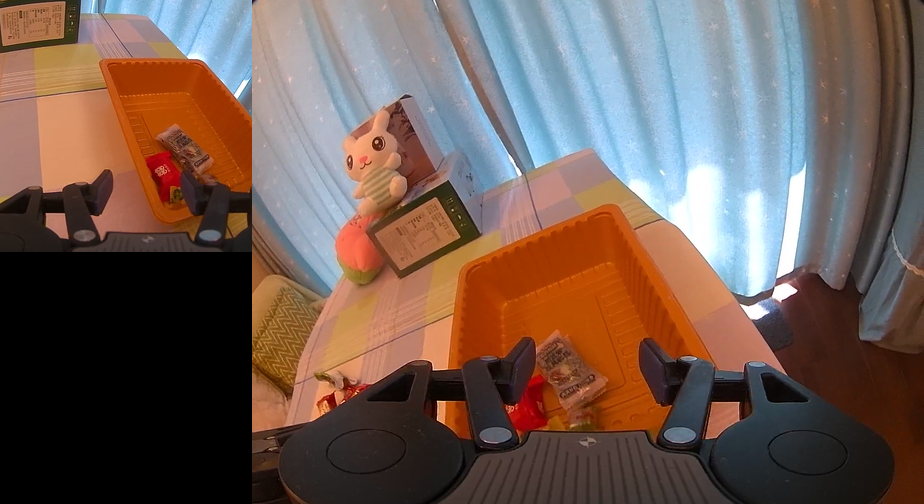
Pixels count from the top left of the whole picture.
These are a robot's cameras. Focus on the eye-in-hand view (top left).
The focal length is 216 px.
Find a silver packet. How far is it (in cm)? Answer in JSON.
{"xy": [183, 148], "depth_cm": 31.0}
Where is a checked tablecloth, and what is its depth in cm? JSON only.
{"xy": [9, 119], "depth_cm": 29.5}
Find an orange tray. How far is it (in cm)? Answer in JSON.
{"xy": [214, 90], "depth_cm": 38.8}
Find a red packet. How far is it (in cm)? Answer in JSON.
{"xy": [163, 172], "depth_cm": 27.1}
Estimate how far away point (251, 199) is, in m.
0.08
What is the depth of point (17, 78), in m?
0.35
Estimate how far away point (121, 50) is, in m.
0.50
